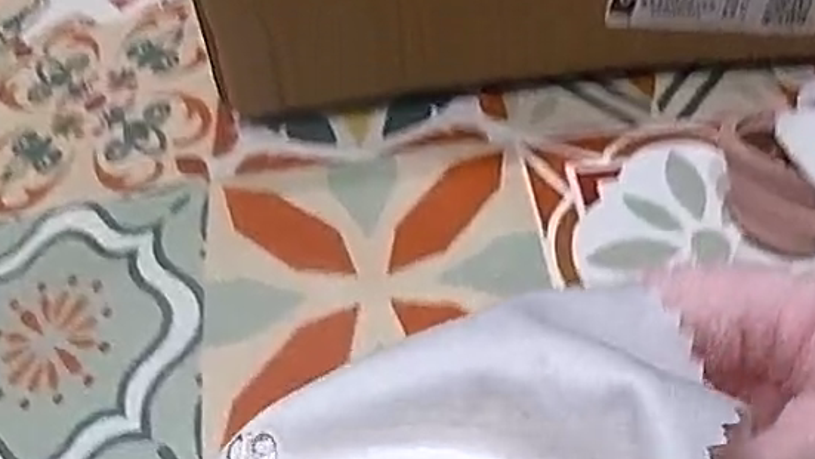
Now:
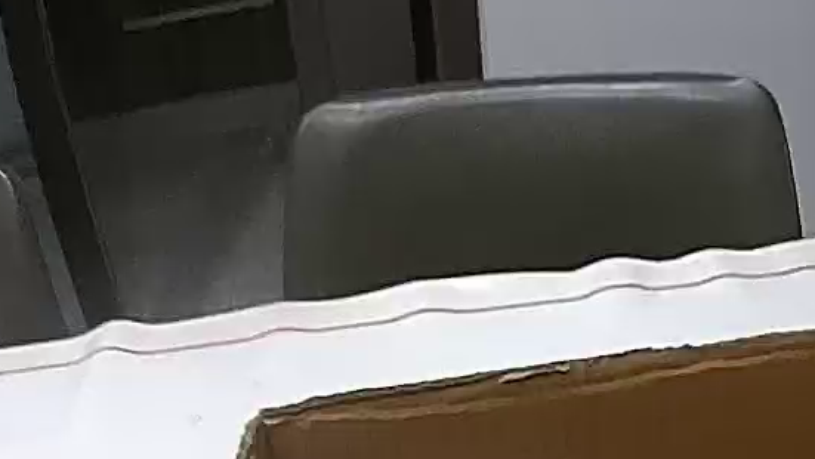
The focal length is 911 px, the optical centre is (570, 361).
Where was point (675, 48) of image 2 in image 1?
out of view
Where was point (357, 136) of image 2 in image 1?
out of view
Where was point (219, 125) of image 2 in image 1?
out of view
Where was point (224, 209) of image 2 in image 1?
out of view
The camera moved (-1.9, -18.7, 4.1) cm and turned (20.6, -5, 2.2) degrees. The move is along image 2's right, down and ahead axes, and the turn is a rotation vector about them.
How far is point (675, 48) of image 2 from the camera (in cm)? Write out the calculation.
In image 1: out of view, so can't triangulate
Estimated depth ≈ 137.3 cm
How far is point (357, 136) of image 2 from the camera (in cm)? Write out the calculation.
In image 1: out of view, so can't triangulate
Estimated depth ≈ 61.8 cm
